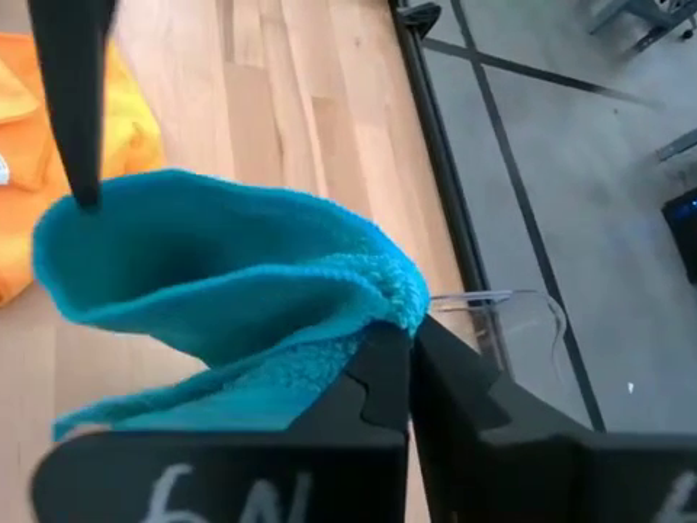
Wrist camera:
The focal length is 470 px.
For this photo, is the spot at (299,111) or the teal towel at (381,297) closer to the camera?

The teal towel at (381,297).

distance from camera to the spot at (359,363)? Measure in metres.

About 0.079 m.

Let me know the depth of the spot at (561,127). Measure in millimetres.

About 2389 mm.

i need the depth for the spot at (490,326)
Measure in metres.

About 0.495 m.

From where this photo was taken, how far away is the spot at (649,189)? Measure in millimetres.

About 2566 mm.

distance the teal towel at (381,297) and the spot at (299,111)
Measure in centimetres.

About 43.8 cm.

